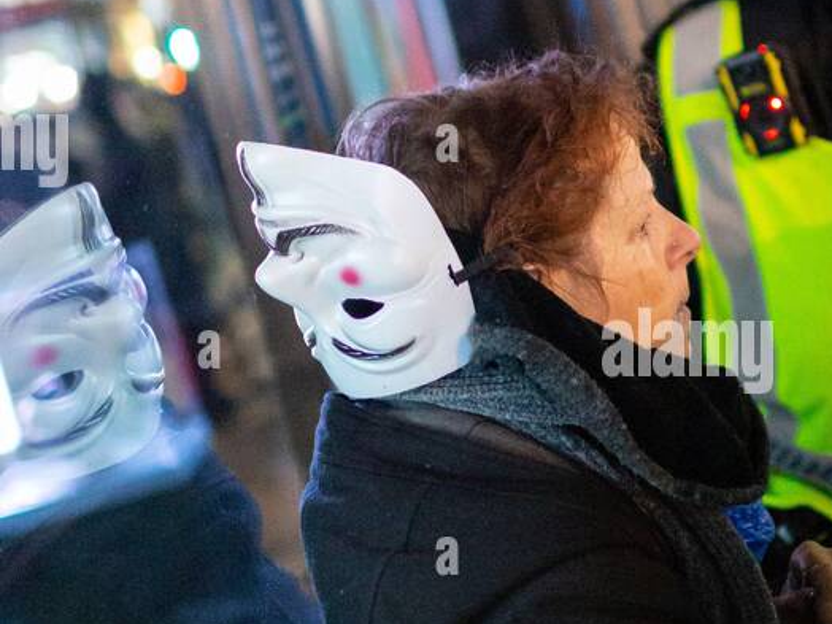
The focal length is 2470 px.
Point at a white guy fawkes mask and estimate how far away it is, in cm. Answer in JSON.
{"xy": [361, 267], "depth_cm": 170.3}
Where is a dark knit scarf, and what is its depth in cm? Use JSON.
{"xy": [632, 448], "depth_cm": 177.8}
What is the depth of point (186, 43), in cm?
270.4
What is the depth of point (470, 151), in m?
1.813
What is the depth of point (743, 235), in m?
2.652
